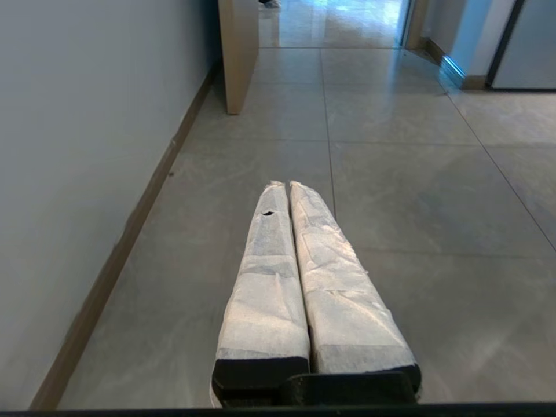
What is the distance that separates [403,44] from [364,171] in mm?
1528

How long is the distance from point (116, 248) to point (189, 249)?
7.94 inches

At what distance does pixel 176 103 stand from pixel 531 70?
1678mm

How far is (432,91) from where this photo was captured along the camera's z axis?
6.517 feet

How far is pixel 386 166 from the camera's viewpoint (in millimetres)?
1436

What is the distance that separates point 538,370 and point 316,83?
1.626 metres

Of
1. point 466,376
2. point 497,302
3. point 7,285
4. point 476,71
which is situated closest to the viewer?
point 7,285

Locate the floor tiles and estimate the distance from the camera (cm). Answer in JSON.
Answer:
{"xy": [403, 190], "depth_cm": 132.1}

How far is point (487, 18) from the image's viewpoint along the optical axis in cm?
179.6

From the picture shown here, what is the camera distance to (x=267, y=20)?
10.226 ft

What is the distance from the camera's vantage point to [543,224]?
1200 millimetres

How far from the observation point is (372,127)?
1.680 metres

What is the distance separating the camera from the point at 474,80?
197.0 centimetres

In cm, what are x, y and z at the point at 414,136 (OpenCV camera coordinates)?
(56.6, -29.7, 161.8)

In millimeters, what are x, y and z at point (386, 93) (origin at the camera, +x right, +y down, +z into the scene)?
(541, -581, 1960)

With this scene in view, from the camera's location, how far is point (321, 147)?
5.064ft

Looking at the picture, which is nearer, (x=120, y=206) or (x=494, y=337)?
(x=494, y=337)

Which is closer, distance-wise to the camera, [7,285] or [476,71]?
[7,285]
